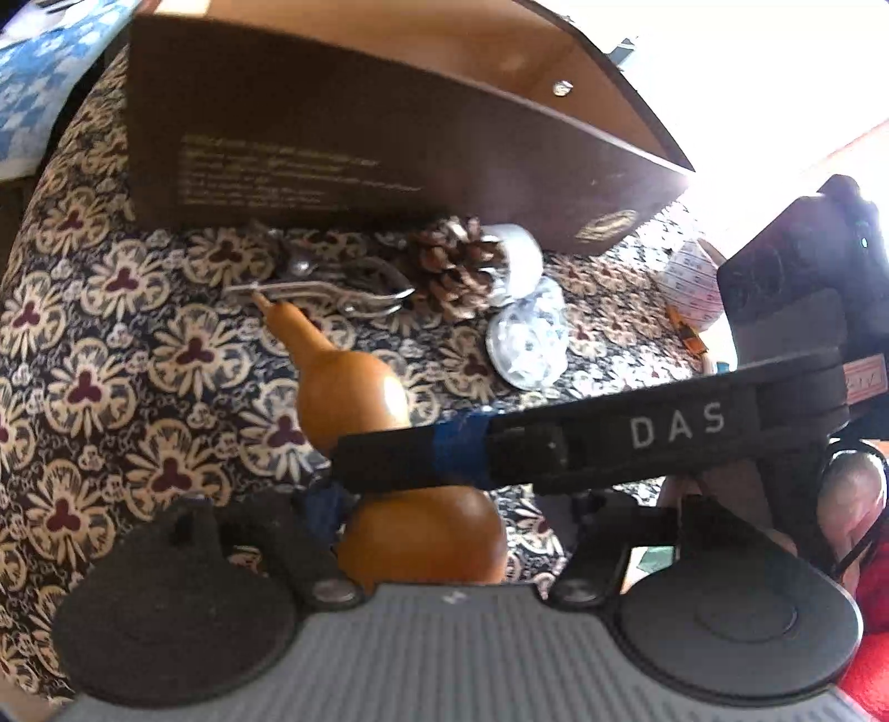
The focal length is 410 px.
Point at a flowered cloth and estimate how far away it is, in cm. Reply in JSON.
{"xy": [143, 389], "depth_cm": 12.3}
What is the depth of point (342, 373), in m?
0.117
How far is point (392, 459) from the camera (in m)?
0.094
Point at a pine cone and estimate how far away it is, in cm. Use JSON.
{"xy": [452, 261], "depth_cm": 18.3}
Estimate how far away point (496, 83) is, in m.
0.296
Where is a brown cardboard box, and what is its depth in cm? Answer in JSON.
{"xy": [344, 114], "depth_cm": 11.2}
